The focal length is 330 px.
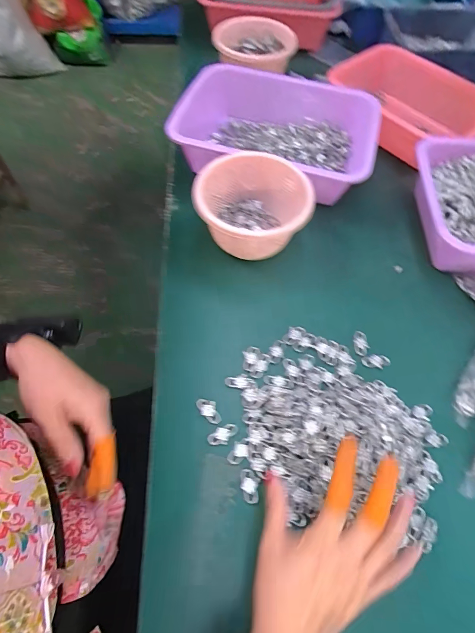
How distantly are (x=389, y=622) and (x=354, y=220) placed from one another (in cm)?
57.3

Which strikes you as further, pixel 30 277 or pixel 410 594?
pixel 30 277

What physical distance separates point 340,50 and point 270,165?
0.555 m

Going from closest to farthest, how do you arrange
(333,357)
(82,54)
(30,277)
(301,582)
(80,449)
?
(301,582) → (80,449) → (333,357) → (30,277) → (82,54)

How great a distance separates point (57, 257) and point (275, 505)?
53.81 inches

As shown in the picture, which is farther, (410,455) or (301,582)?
(410,455)

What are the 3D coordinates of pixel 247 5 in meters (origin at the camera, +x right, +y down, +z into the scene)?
(0.020, -0.611, 0.649)

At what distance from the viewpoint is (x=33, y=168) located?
5.103 feet

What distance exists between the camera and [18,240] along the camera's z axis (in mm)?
1386

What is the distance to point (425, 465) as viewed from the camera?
0.350m

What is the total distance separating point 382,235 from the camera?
1.662ft

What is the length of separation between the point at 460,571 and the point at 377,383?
12.39 inches

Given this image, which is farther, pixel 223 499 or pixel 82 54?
pixel 82 54

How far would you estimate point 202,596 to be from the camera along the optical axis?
0.307 metres

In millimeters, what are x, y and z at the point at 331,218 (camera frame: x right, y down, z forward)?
(148, -155, 522)

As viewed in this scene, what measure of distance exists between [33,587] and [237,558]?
0.171 m

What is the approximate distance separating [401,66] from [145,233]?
106.9 cm

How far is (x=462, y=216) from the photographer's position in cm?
45.2

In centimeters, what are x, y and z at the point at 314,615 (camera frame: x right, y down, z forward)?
(5.5, 21.4, 23.6)

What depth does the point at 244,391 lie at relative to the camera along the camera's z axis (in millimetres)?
385

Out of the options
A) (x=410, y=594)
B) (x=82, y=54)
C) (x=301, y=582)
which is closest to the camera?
(x=301, y=582)

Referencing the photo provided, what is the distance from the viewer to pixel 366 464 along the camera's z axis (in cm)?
33.1

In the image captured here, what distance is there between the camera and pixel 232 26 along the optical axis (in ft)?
1.982
